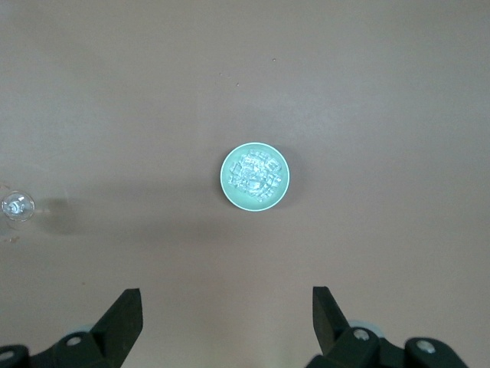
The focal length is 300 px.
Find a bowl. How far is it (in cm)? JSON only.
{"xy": [255, 176], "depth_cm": 60.2}
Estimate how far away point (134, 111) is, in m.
0.614
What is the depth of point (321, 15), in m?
0.578
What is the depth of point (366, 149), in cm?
61.3
